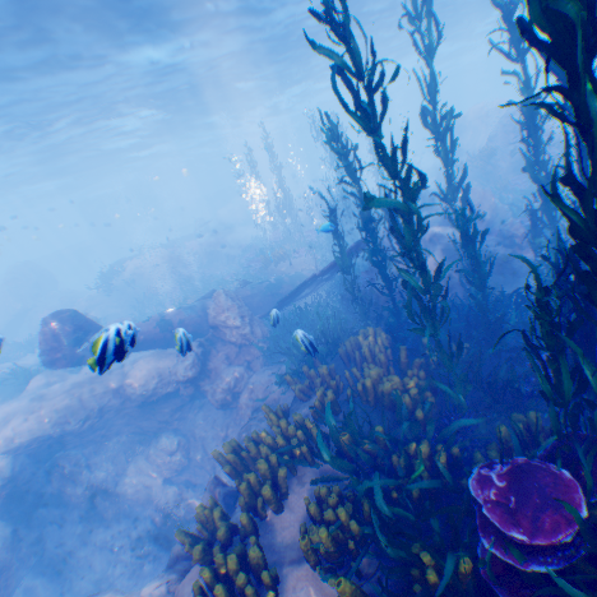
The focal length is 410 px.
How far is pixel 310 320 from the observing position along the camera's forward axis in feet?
45.0

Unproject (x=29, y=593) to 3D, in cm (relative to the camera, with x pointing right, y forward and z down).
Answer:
(-848, 1324, 935)

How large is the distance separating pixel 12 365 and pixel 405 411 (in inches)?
832

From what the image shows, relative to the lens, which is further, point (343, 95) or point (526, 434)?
point (343, 95)

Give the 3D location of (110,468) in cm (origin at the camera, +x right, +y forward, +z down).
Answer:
(-677, 1498, 615)

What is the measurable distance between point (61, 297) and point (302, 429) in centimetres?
3284

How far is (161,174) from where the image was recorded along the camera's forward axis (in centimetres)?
6958

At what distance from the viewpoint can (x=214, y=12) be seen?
18069 millimetres

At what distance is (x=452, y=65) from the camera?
201 ft

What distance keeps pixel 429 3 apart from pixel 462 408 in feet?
27.2

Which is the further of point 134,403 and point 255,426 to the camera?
point 134,403

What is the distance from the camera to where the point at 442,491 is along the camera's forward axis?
5.22 meters

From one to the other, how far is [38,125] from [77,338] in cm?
1860

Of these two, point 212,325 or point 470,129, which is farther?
point 470,129

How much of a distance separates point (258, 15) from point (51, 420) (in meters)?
20.0

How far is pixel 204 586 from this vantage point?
5366 mm

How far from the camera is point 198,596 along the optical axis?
4646 millimetres

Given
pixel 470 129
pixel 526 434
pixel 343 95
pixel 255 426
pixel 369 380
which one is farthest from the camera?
pixel 343 95

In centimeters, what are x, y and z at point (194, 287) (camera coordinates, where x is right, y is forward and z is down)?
(-666, 2648, -70)

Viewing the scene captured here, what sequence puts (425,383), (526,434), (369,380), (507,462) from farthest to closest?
(369,380) → (425,383) → (526,434) → (507,462)

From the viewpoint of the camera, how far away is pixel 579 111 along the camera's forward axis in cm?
299

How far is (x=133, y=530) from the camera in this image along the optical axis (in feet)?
46.7

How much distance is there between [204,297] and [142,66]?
14.0 m
